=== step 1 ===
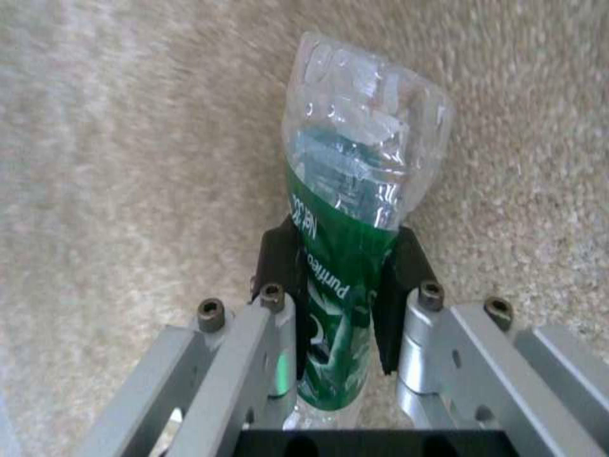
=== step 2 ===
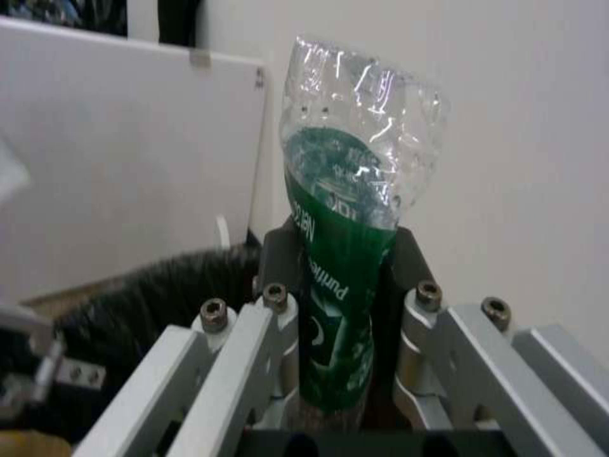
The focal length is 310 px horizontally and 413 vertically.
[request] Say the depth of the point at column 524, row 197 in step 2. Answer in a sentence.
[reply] From the look of it, the point at column 524, row 197 in step 2 is 41 centimetres from the camera.
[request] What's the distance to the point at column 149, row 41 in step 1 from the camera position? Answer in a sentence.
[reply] The distance between the lens and the point at column 149, row 41 in step 1 is 17 centimetres.
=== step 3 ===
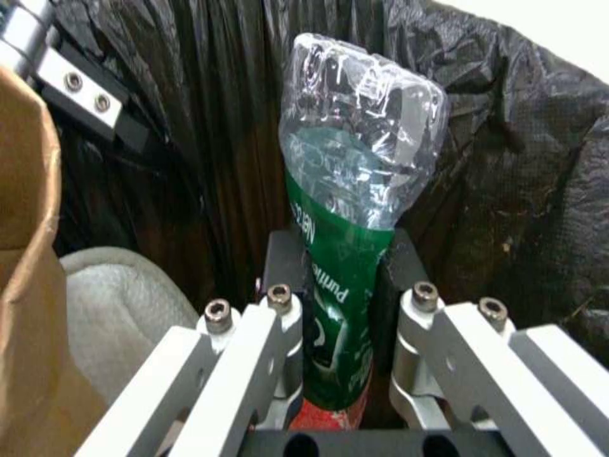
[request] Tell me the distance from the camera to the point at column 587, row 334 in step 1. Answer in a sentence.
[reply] The point at column 587, row 334 in step 1 lies at roughly 14 centimetres from the camera.
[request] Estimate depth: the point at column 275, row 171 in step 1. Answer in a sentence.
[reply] In camera coordinates, the point at column 275, row 171 in step 1 has a depth of 16 centimetres.
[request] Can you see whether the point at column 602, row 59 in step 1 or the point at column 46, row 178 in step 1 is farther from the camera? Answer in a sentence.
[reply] Of the point at column 602, row 59 in step 1 and the point at column 46, row 178 in step 1, the one with the larger depth is the point at column 46, row 178 in step 1.
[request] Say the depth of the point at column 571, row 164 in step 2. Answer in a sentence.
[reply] Along the camera's viewing axis, the point at column 571, row 164 in step 2 is 38 centimetres out.
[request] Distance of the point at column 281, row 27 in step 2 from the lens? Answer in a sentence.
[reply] The point at column 281, row 27 in step 2 lies at roughly 74 centimetres from the camera.
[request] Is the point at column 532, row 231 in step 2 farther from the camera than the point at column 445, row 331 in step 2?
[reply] Yes.
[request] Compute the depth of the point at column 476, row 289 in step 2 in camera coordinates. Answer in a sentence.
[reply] From where the picture was taken, the point at column 476, row 289 in step 2 is about 47 centimetres away.
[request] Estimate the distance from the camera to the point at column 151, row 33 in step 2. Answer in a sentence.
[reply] From the look of it, the point at column 151, row 33 in step 2 is 133 centimetres from the camera.
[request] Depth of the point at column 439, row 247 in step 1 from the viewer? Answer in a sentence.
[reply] The point at column 439, row 247 in step 1 lies at roughly 15 centimetres from the camera.
